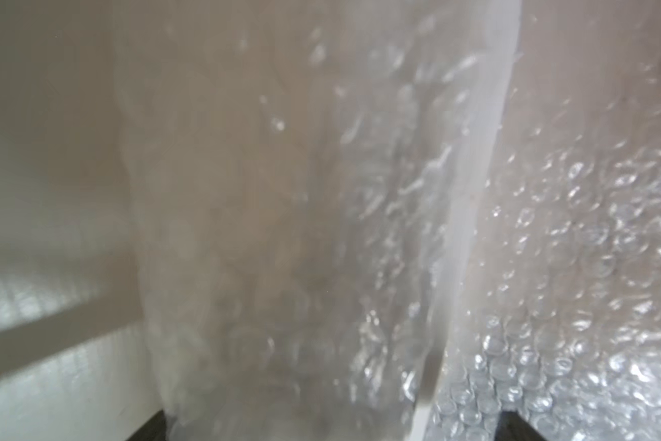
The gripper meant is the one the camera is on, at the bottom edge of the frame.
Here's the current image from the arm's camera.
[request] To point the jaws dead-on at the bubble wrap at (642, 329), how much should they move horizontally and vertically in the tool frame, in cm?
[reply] Right 9.1 cm, then up 1.9 cm
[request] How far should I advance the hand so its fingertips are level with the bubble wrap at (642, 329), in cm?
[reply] 1.6 cm
